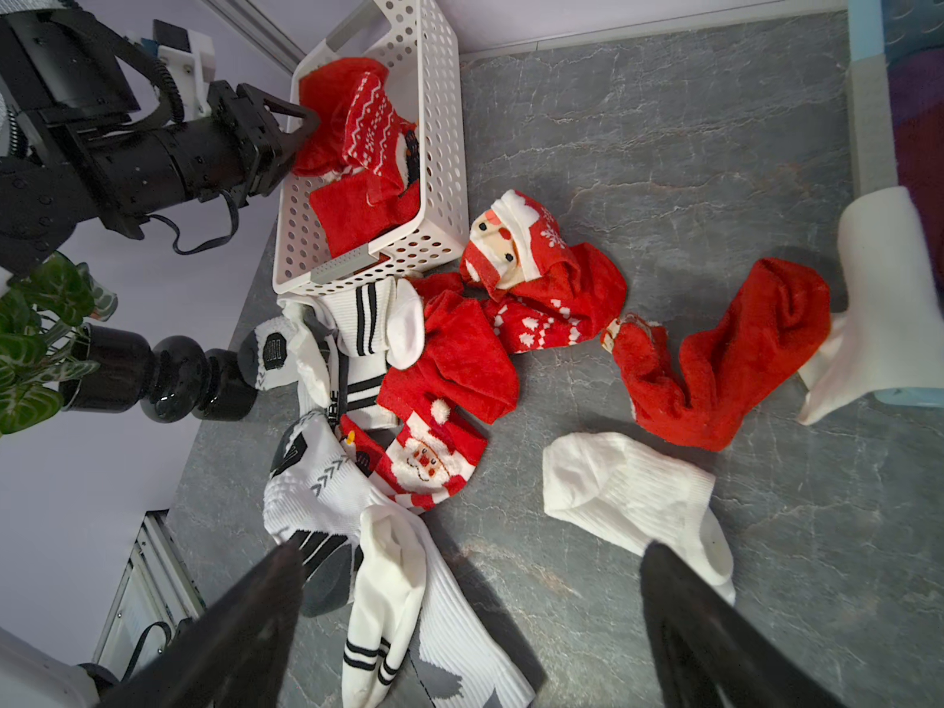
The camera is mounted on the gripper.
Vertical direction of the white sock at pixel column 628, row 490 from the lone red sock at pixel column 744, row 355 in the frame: down
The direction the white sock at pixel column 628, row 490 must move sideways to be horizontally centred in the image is left.
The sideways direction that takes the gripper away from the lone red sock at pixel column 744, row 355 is left.
